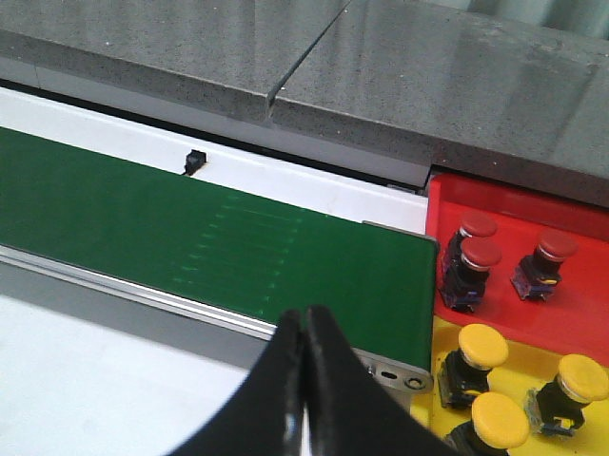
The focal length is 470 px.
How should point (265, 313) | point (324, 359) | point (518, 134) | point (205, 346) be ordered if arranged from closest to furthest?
point (324, 359) < point (265, 313) < point (205, 346) < point (518, 134)

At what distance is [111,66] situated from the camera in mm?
635

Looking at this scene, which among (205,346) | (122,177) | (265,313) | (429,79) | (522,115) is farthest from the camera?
(429,79)

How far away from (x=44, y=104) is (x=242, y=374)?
0.531 meters

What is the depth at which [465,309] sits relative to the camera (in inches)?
18.84

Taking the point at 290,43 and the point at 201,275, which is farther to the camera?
the point at 290,43

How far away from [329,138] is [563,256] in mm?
303

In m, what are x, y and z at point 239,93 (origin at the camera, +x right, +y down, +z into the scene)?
(-0.080, -0.159, 0.604)

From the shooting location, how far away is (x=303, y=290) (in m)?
0.394

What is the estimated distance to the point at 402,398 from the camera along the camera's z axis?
381 mm

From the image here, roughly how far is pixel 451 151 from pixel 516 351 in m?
0.252

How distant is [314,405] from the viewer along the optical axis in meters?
0.088

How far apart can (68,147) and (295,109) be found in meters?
0.268

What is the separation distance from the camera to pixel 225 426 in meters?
0.067

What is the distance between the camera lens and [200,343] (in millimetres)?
425

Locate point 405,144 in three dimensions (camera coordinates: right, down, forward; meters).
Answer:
(0.131, -0.091, 0.590)

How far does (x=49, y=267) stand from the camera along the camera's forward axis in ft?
1.286

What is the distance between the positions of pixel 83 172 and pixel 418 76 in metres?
0.493

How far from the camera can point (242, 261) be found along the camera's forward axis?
41.0 cm

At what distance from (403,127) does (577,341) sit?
0.298 m

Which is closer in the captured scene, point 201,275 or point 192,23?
point 201,275

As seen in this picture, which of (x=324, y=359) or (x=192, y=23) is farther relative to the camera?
(x=192, y=23)

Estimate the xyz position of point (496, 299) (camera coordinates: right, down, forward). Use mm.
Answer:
(206, 88, 500)
